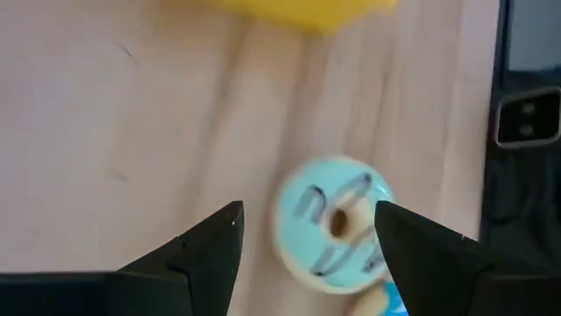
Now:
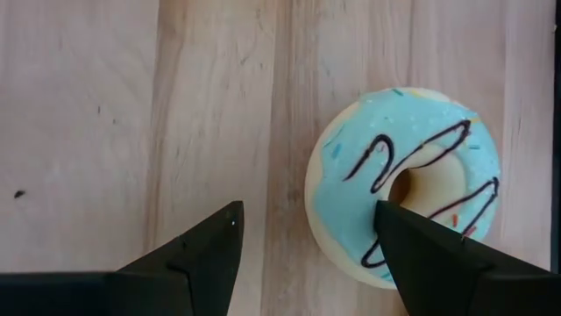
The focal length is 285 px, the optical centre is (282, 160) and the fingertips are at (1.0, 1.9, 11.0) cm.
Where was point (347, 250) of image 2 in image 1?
[301, 263]
